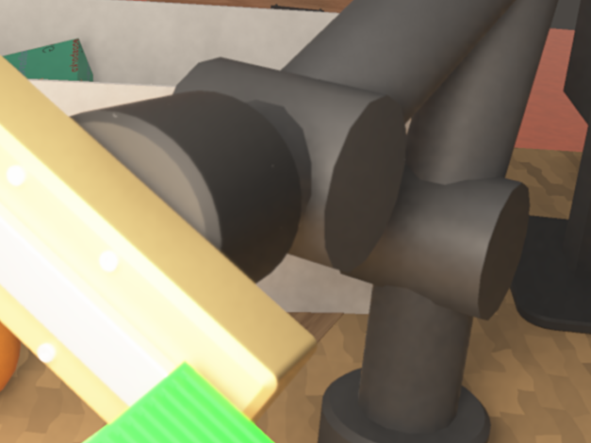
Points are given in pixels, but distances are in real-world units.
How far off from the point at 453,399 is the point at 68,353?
0.328 meters

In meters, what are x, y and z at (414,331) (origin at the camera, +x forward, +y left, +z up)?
(0.524, -0.063, -0.058)

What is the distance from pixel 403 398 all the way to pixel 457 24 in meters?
0.207

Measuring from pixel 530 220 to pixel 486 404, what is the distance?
0.328 metres

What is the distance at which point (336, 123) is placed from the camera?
14.86 inches

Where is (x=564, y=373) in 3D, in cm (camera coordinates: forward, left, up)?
(69.2, -18.9, -10.7)

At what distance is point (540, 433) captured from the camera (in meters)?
0.621

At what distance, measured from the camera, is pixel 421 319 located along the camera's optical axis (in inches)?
20.47

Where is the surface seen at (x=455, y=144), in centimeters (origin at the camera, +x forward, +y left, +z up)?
(50.3, -8.2, 3.9)

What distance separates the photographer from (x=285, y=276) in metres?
0.727

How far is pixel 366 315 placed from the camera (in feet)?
2.453

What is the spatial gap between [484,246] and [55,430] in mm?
276

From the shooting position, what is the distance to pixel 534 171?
43.47 inches

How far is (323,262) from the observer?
0.396 metres

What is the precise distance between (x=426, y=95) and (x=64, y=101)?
0.967 feet

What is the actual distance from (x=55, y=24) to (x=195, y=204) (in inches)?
27.25

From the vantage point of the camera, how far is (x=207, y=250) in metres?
0.276

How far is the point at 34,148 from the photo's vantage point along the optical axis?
0.262 m
